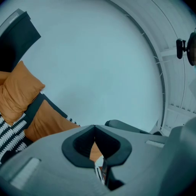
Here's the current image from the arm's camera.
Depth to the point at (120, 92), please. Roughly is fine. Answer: 79 centimeters
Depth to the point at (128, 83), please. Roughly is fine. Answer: 81 centimeters
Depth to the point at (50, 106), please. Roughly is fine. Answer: 41 centimeters
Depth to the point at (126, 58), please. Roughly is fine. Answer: 72 centimeters
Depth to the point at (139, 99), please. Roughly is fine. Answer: 96 centimeters
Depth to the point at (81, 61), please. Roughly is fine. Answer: 55 centimeters
